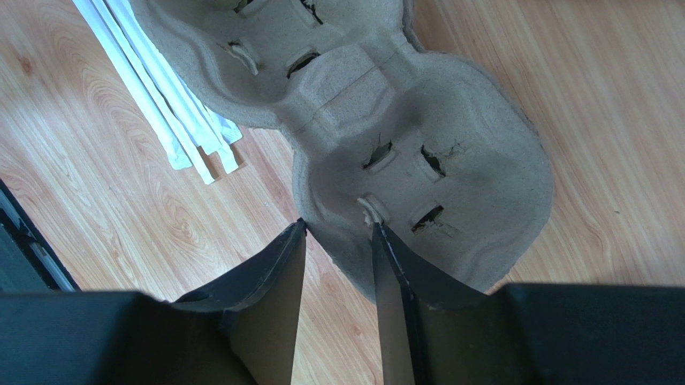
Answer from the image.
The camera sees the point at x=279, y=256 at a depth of 10.4 cm.
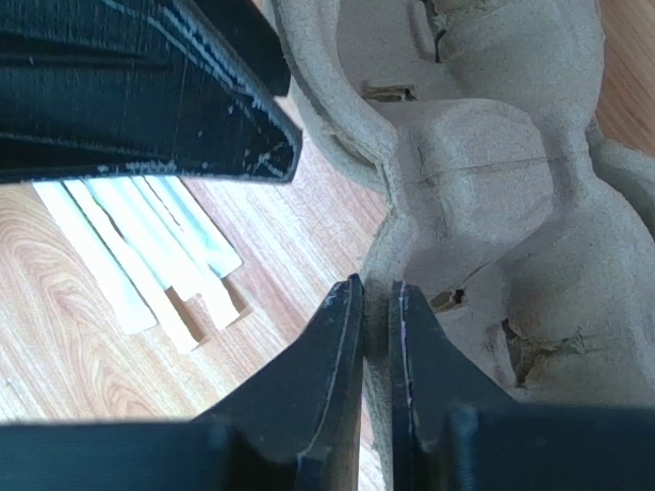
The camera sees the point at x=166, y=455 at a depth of 3.4 cm.
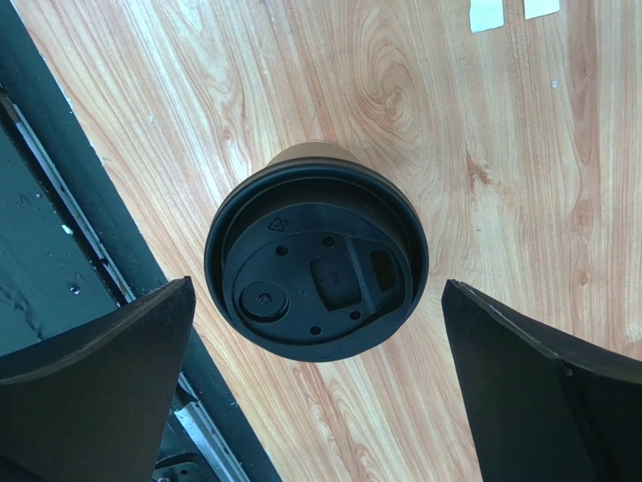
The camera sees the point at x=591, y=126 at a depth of 24.1 cm.
